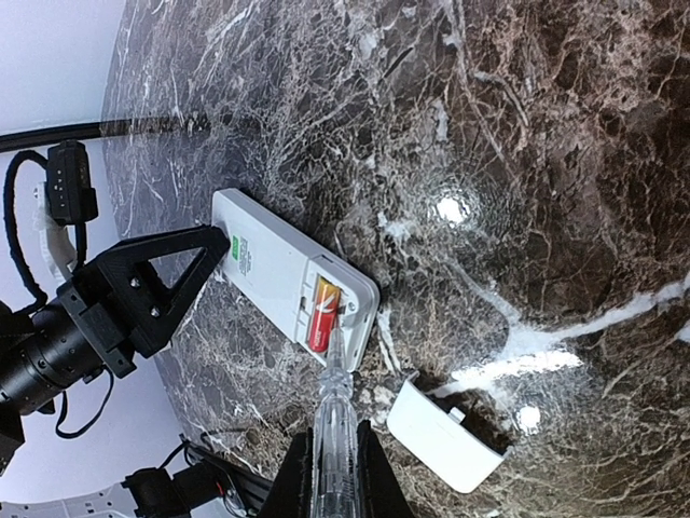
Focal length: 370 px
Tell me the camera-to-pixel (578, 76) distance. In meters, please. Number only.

0.083

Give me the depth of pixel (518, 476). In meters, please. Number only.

0.124

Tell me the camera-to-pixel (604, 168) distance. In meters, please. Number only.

0.085

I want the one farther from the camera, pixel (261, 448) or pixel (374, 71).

pixel (261, 448)

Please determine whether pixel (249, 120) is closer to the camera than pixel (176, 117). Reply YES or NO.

YES

